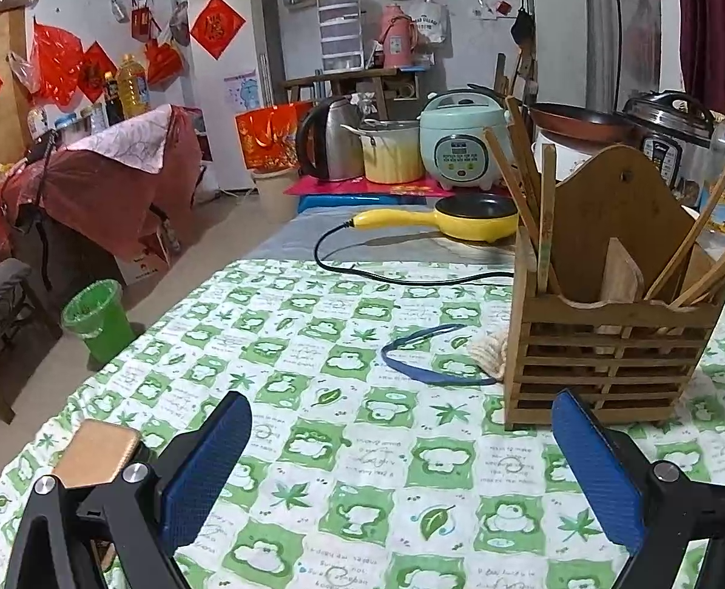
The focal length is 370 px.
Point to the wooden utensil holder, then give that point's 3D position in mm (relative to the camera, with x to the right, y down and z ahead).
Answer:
(608, 356), at (156, 41, 200)

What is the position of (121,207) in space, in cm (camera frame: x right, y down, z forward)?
(-101.5, -35.3, 129.3)

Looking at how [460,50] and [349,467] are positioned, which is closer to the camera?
[349,467]

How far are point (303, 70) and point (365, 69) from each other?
2.163 feet

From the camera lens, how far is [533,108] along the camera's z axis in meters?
0.731

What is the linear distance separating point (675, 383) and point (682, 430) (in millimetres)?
49

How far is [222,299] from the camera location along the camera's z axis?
479mm

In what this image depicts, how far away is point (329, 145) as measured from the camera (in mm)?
914

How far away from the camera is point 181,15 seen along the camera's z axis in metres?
1.901

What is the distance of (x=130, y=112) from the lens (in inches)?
51.31

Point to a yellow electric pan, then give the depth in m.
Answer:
(462,222), 0.558 m

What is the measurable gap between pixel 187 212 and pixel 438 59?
174.2cm

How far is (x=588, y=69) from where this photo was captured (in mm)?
1574

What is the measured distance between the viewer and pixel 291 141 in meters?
1.768

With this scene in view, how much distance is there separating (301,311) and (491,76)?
7.162 feet

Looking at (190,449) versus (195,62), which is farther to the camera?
(195,62)

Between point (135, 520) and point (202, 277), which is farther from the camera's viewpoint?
point (202, 277)

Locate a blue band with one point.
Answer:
[432, 362]

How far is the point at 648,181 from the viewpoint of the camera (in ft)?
0.609

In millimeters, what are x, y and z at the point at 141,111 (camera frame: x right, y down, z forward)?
(-1044, -820, 1347)

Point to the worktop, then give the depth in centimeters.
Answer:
[341, 514], 20.8 centimeters
